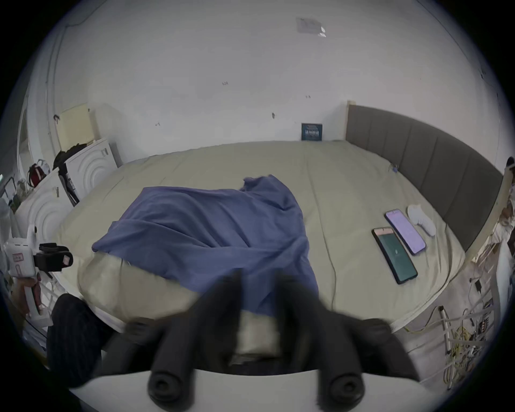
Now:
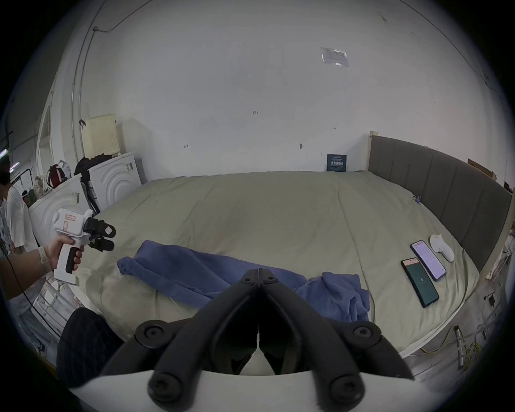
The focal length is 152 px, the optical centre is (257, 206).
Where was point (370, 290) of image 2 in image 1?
[331, 259]
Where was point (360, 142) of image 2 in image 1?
[337, 111]
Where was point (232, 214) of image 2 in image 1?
[195, 185]
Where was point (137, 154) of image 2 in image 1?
[111, 139]
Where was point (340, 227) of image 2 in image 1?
[304, 193]
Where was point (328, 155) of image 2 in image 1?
[303, 124]
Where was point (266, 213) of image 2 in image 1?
[228, 181]
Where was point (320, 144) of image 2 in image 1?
[294, 112]
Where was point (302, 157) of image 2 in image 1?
[275, 127]
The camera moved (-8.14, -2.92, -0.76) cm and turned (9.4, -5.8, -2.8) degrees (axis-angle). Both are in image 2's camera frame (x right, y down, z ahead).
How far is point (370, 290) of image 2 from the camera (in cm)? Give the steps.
Match in image 1: (331, 259)
Lens distortion: too large to triangulate
Depth by eye ≈ 25.1 cm
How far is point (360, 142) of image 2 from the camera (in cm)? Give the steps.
Match in image 1: (337, 111)
Lens distortion: too large to triangulate
Depth by eye ≈ 100.1 cm
